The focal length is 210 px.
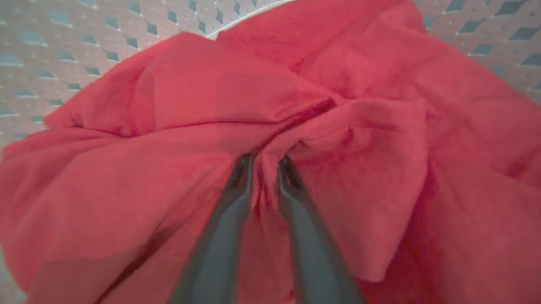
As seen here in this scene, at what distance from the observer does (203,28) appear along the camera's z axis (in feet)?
0.400

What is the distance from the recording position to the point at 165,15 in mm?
104

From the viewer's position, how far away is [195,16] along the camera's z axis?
11.3cm

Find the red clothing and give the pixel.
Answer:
(372,139)

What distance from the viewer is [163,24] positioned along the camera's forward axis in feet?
0.354
